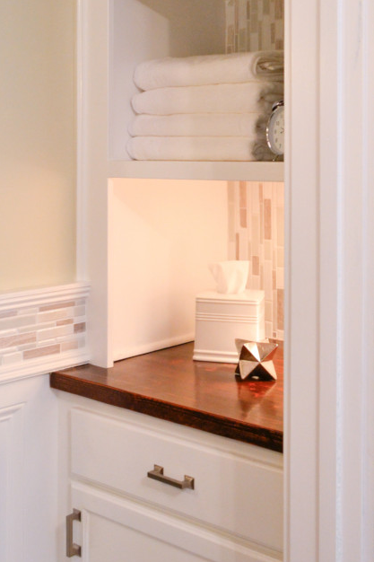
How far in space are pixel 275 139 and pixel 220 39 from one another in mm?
539

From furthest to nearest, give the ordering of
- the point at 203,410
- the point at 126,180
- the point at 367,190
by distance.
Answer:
1. the point at 126,180
2. the point at 203,410
3. the point at 367,190

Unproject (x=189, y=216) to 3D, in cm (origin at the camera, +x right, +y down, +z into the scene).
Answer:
(1, -15, 195)

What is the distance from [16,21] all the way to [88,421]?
31.6 inches

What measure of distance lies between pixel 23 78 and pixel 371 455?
3.25 feet

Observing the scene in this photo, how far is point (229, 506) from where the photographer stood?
58.9 inches

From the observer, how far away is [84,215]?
1782 millimetres

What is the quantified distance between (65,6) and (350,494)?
3.68ft

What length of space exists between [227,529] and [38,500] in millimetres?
445

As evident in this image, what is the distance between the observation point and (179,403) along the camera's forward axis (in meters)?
1.54

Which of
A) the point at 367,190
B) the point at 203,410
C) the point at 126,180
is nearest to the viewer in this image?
the point at 367,190

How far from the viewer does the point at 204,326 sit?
1844mm

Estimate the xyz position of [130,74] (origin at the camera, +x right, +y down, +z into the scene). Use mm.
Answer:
(-118, -432, 1749)

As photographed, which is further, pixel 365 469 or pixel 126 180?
pixel 126 180

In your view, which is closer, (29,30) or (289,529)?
(289,529)

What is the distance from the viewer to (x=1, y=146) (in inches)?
63.9

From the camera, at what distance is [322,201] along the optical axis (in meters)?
1.09

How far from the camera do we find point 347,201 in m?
1.07

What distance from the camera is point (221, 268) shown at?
1.84m

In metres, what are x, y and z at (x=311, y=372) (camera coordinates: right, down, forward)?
(0.16, 0.11, 1.13)

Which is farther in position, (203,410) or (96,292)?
(96,292)

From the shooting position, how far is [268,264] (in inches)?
77.8

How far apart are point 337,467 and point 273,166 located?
1.82 ft
